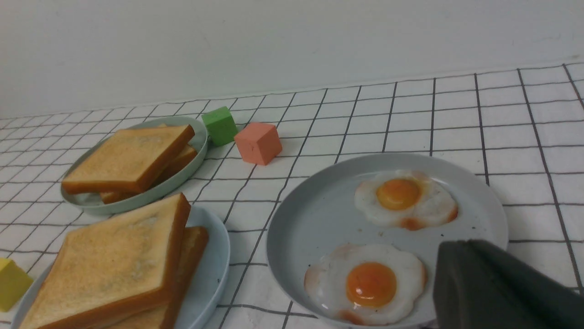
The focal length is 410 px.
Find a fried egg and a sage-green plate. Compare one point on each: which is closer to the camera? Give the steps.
Fried egg: at (366, 281), depth ≈ 29.6 cm
Sage-green plate: at (86, 201), depth ≈ 48.5 cm
Compare the depths: 29.6 < 48.5
Closer: fried egg
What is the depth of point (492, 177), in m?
0.366
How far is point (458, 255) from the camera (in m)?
0.088
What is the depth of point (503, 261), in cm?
8.2
